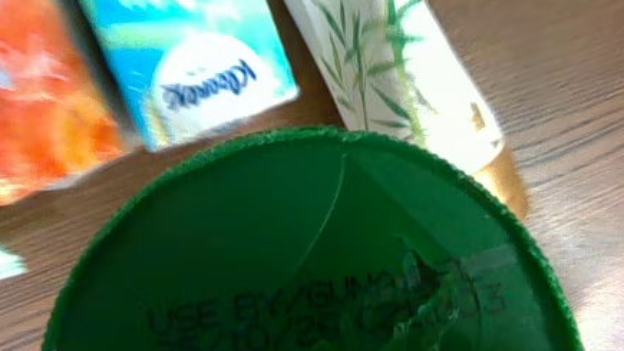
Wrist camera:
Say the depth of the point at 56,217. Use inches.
6.8in

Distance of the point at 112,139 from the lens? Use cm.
14.5cm

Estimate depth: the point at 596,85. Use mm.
217mm

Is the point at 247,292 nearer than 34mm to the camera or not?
no

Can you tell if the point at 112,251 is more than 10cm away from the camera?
no

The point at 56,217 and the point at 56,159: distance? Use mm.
37mm

